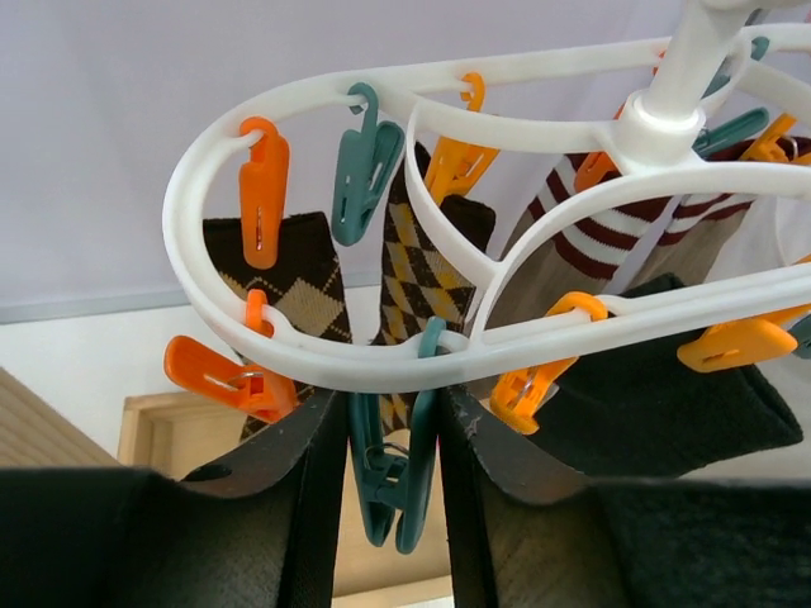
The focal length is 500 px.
A robot computes the horizontal offset from the orange clip at <262, 176> to the teal clothespin at <393, 481> in image pixels, with x increasing rightward. Is that offset negative or positive?
A) negative
B) positive
Answer: B) positive
Suppose the orange clip at <262, 176> was accidentally set down in the teal clothespin at <393, 481>'s spot. To return it, should it go right or left in this view?
A) right
B) left
Answer: B) left
